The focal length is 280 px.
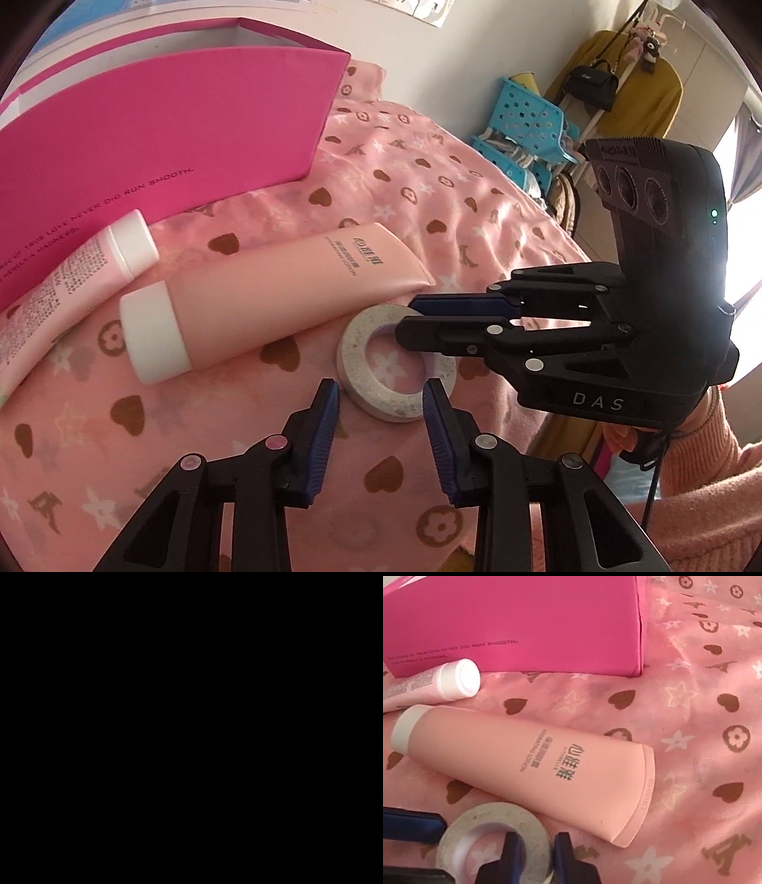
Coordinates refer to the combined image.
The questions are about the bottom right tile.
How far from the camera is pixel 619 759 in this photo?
139 millimetres

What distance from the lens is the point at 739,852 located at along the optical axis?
10.1cm

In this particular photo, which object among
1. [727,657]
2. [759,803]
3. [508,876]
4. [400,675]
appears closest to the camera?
[508,876]

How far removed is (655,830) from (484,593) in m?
0.188

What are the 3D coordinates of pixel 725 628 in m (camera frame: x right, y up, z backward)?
(0.157, 0.108, -0.236)

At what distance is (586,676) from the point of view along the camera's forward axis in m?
0.212

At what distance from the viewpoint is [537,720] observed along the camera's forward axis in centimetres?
18.5

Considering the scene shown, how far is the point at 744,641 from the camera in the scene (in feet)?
0.732

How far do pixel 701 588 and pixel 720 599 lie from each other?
0.031 metres

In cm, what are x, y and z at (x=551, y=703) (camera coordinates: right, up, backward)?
(-1.4, 1.9, -19.5)

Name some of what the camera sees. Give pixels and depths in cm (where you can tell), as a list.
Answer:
- big tube (530, 778): 13.1 cm
- tape ring (498, 823)

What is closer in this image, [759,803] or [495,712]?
[759,803]

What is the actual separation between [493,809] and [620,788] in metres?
0.064

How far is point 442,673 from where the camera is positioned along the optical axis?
0.199 m

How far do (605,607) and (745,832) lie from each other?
0.152 meters

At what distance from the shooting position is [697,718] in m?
0.164

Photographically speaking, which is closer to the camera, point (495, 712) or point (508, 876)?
point (508, 876)

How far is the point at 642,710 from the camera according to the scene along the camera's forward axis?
0.174 m
